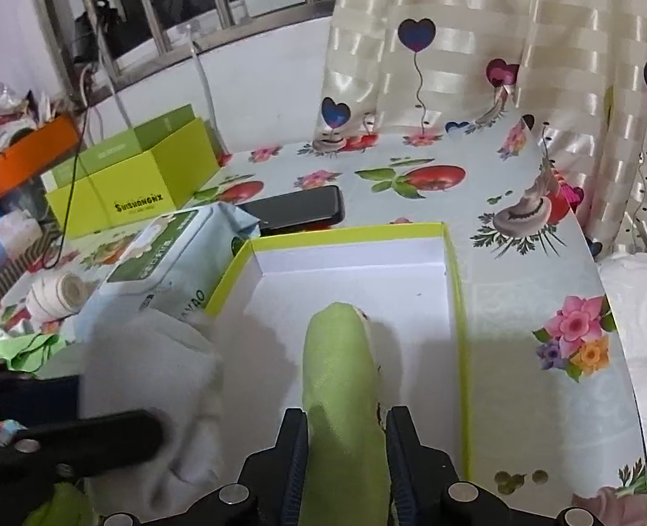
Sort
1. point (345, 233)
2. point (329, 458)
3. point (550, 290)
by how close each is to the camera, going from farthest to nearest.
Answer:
point (345, 233)
point (550, 290)
point (329, 458)

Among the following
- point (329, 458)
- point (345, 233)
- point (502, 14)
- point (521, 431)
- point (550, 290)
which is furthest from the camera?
point (502, 14)

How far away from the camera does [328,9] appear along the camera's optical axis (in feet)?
1.497

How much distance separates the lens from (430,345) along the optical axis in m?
0.214

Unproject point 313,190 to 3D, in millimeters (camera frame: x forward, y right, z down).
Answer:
(414, -12, -79)

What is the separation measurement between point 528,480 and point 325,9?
0.566 m

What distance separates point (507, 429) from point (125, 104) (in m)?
0.776

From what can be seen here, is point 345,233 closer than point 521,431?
No

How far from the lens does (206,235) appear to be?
0.893 feet

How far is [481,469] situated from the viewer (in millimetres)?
148

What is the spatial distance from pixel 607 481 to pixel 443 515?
0.115m

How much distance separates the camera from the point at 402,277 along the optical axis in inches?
10.56

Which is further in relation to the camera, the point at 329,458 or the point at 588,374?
the point at 588,374

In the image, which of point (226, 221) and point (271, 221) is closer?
point (226, 221)

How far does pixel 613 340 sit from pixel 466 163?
295 millimetres

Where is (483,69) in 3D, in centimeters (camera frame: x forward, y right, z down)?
(41.1, 19.3, -25.0)

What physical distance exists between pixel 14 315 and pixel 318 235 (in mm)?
461

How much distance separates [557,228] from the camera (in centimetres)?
23.6

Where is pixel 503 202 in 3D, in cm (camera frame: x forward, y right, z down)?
(31.2, 15.7, -5.7)

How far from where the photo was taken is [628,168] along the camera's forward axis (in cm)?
35.9

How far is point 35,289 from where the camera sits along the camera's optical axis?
1.093ft

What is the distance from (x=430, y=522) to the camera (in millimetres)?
64

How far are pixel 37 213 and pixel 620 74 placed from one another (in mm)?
1001
